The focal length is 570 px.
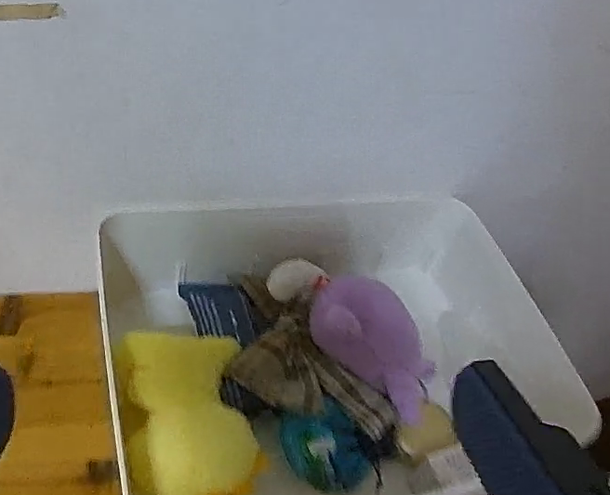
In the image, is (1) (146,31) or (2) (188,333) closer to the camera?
(1) (146,31)

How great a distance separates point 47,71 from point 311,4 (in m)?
0.151

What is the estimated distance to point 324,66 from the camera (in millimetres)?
329

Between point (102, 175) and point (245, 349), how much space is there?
14.6 cm

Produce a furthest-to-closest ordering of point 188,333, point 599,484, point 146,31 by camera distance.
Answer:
point 188,333 → point 146,31 → point 599,484

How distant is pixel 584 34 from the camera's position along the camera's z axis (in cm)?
35.6

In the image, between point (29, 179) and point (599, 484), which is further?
point (29, 179)

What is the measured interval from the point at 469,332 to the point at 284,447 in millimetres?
188

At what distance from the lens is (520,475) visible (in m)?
0.087

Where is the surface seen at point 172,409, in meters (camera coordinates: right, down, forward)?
(-0.076, 0.096, 0.321)

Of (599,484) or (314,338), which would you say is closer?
(599,484)

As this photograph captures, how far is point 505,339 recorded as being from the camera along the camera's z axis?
428mm

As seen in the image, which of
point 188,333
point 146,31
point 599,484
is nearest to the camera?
point 599,484

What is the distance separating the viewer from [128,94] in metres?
0.308

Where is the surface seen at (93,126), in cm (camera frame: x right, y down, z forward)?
(-12.4, -7.1, 31.6)

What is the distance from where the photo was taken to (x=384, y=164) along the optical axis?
397mm

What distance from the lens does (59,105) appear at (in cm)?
29.9

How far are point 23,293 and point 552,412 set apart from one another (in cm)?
40.4

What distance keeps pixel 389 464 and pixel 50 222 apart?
0.940 ft

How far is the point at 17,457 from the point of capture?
32.5 centimetres

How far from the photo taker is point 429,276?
0.484 meters

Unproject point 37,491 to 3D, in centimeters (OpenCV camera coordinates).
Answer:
(-16.5, 16.0, 31.3)

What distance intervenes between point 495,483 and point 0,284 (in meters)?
0.396
